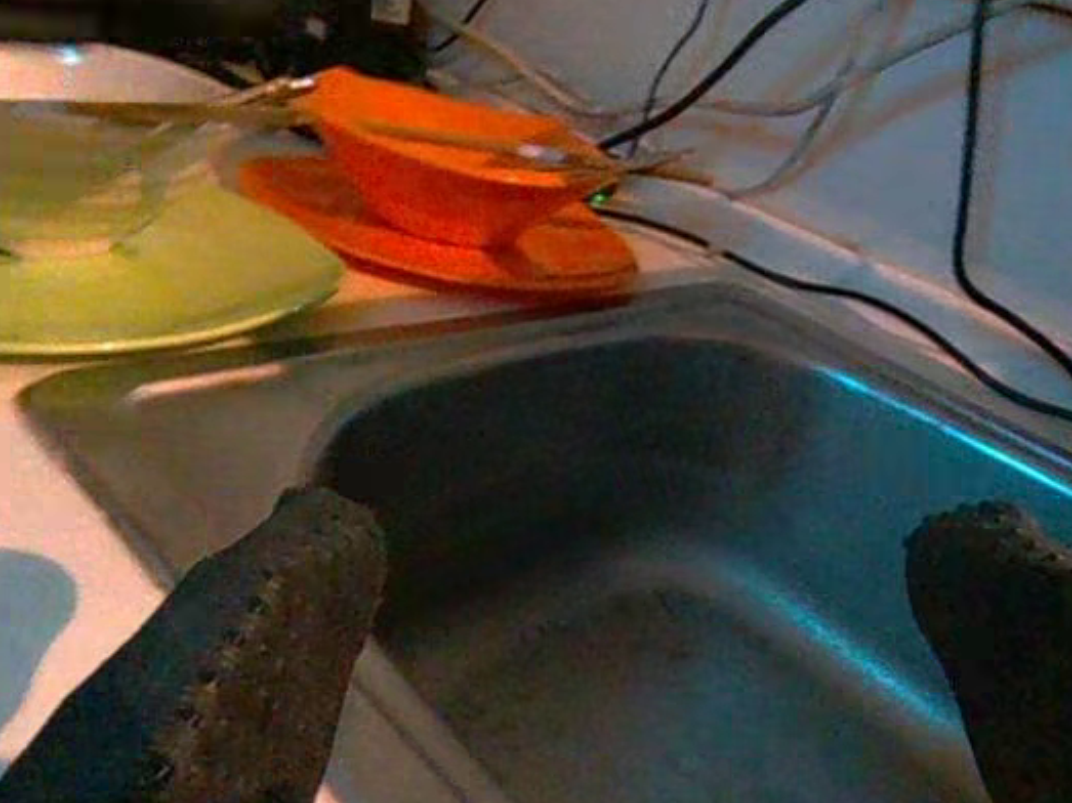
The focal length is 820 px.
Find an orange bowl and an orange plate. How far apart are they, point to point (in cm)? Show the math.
Orange bowl: pixel (447, 195), depth: about 41.2 cm
Orange plate: pixel (570, 252), depth: about 47.3 cm
Difference across the image: about 6.1 cm
Depth difference = 47.3 - 41.2 = 6.1 cm
Distance = sqrt(difference across the image^2 + depth difference^2) = sqrt(6.1^2 + 6.1^2) = 8.6 cm
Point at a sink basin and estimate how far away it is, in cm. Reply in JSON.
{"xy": [652, 717], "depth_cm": 42.5}
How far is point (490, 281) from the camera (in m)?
0.403
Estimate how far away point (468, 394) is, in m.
0.355
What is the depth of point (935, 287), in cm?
50.8
